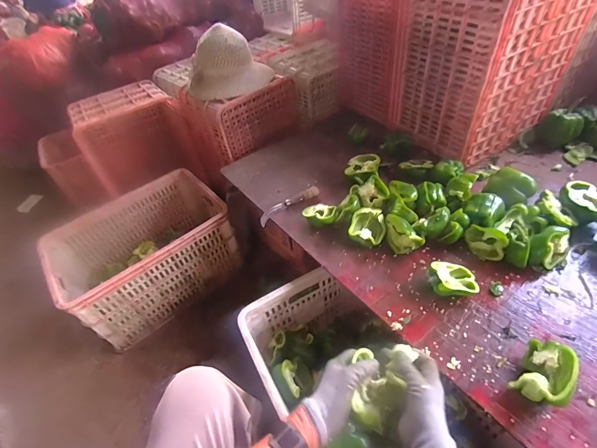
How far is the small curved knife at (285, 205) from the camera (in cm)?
85.4
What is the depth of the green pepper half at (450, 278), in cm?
61.0
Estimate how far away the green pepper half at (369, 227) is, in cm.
74.7
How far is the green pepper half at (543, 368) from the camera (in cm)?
46.8
